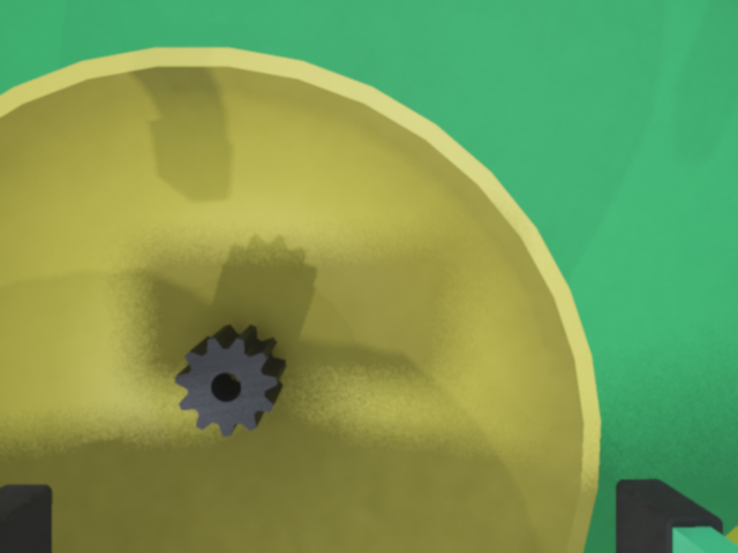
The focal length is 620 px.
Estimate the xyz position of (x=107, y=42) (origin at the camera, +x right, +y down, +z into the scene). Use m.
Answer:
(-0.066, -0.059, 0.158)

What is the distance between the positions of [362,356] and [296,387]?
1.9cm

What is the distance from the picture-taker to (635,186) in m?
0.162

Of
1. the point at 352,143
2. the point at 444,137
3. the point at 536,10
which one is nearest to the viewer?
the point at 444,137

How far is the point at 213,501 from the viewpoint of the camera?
166 mm

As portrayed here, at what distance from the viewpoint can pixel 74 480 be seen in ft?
0.511

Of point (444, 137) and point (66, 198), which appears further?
point (66, 198)

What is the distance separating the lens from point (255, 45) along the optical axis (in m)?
0.158

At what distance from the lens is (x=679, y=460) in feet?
0.561

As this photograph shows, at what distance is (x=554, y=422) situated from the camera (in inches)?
4.90

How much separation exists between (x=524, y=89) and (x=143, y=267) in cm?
10.7

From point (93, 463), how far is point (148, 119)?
0.296ft

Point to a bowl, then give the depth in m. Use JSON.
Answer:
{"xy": [325, 265], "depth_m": 0.159}

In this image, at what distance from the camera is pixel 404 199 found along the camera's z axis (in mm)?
136

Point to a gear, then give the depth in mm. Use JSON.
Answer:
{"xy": [223, 388], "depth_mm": 154}

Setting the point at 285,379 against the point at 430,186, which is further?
the point at 285,379

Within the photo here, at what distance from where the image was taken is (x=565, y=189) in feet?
0.533

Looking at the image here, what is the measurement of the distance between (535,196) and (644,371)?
5.6 centimetres

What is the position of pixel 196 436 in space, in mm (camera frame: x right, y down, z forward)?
(-46, 42, 166)
